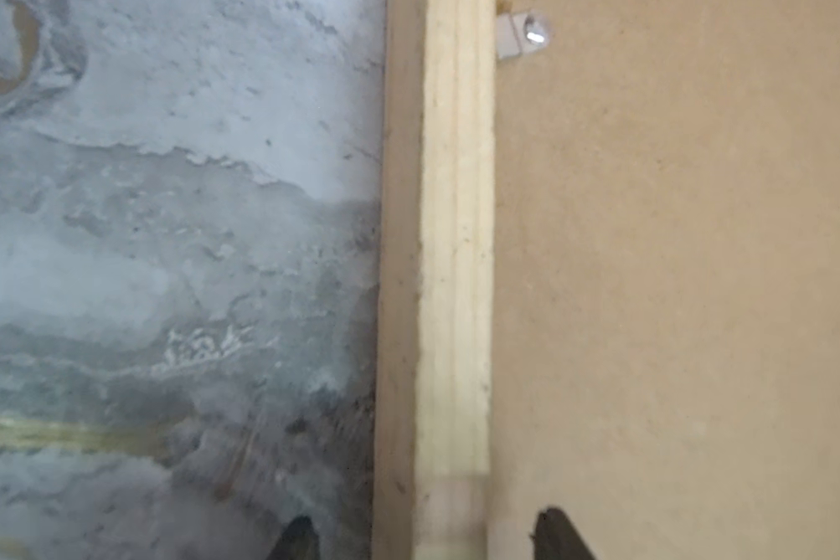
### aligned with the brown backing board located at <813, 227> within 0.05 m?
No.

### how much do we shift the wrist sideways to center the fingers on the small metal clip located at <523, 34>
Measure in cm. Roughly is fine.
Right 2 cm.

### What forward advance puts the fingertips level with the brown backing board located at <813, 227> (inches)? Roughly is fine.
Around 3 in.

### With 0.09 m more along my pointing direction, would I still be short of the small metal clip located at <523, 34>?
No.

